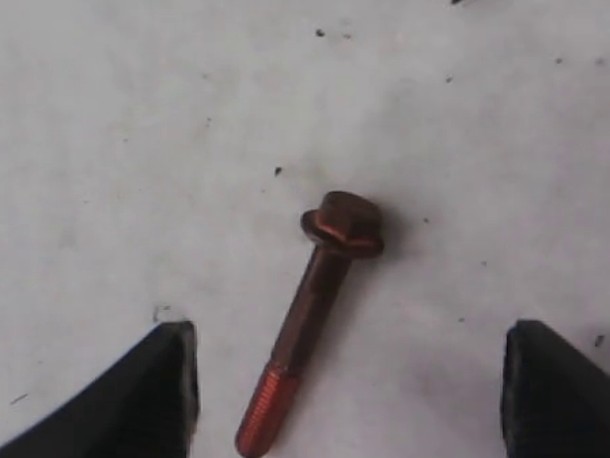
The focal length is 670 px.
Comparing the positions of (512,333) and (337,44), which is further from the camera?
(337,44)

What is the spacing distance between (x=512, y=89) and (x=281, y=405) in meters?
0.09

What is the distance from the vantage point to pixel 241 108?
0.18 metres

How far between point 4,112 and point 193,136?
8.7 centimetres

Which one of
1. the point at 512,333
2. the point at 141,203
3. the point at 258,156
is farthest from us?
the point at 141,203

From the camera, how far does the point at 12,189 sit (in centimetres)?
23.1

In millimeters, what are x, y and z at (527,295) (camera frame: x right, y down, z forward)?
(46, 14, 136)

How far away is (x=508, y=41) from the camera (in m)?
0.14

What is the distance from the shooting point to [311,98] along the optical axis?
0.16 metres

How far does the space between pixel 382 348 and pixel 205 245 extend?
59 mm

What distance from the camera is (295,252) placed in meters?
0.17

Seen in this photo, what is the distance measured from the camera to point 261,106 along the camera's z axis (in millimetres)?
173

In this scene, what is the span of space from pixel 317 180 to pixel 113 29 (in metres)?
0.09

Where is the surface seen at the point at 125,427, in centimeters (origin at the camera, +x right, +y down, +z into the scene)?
(-2.3, 2.6, 9.0)

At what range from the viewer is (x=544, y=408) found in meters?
0.10

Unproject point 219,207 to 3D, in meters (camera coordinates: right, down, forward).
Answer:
(-0.023, -0.006, 0.182)

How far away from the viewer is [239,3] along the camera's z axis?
0.18m

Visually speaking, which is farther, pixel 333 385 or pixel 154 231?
pixel 154 231

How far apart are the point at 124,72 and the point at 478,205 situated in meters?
0.12

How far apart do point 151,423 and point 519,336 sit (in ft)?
0.20

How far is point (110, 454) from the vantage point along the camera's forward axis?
0.09 meters

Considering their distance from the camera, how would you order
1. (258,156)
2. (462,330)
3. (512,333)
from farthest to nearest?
1. (258,156)
2. (462,330)
3. (512,333)

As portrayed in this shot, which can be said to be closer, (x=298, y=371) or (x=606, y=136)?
(x=606, y=136)
